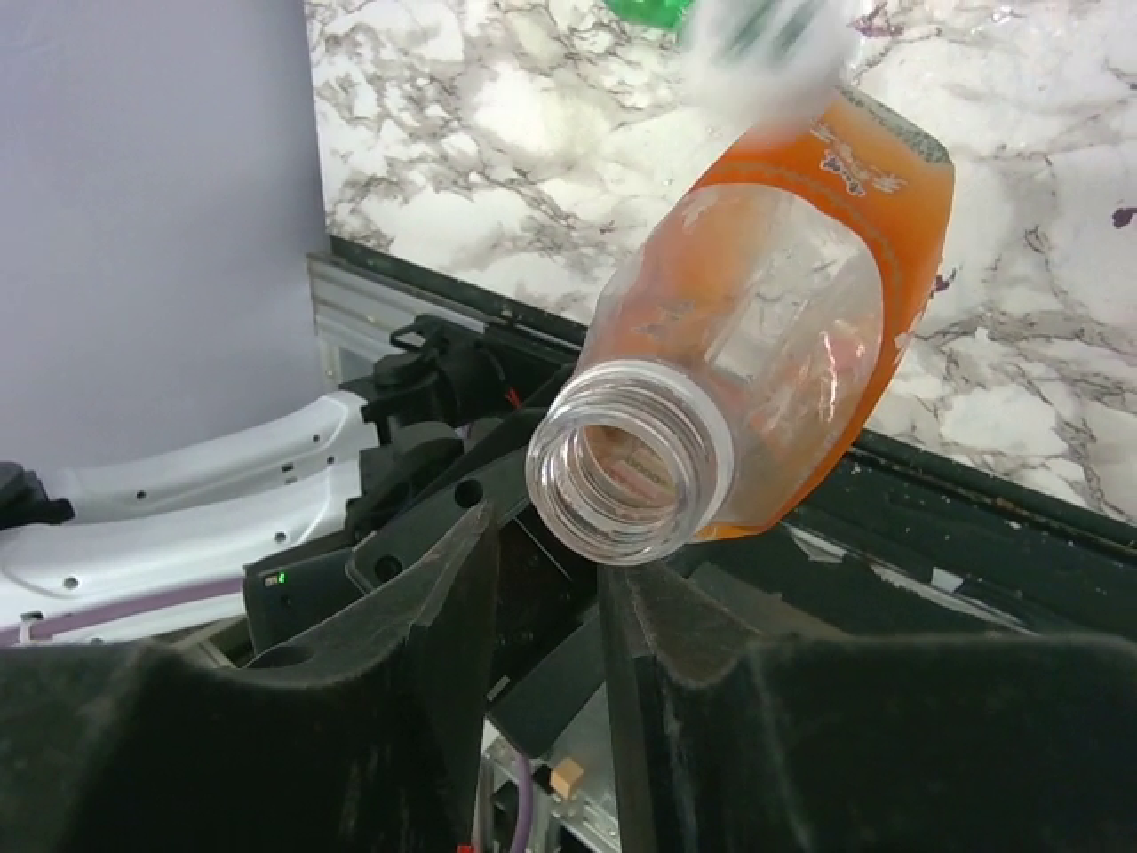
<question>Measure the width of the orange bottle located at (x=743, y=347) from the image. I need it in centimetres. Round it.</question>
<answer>5</answer>
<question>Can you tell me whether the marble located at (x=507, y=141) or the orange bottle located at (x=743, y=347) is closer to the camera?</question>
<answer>orange bottle</answer>
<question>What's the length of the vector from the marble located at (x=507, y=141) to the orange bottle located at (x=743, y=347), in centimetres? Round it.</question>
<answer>46</answer>
